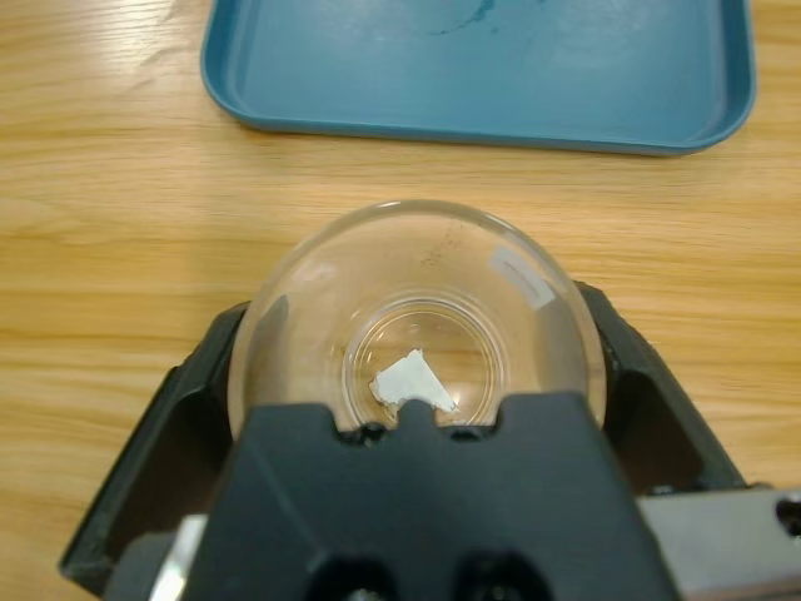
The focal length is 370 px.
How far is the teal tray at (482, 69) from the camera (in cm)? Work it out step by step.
Real span ≈ 23.8 cm
Opposite edges: (203, 77), (755, 77)
Span in the image = 755 - 203 = 552 px
Depth = focal length × real span / span in the image = 370 × 23.8 / 552 = 16.0 cm
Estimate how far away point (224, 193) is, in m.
0.169
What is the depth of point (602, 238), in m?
0.156
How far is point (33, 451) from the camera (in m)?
0.159
